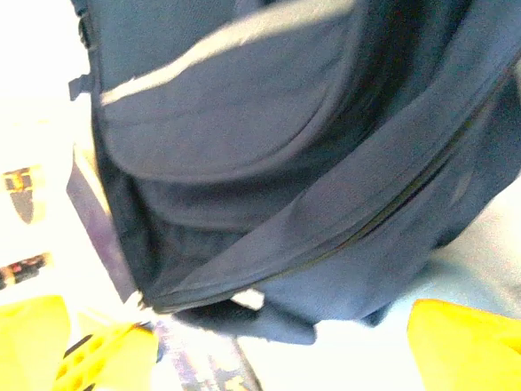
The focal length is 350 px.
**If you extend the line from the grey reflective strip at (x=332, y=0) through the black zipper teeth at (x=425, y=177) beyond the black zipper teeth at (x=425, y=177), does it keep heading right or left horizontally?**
Right.

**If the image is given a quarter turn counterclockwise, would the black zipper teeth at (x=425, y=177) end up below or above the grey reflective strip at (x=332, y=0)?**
Above.

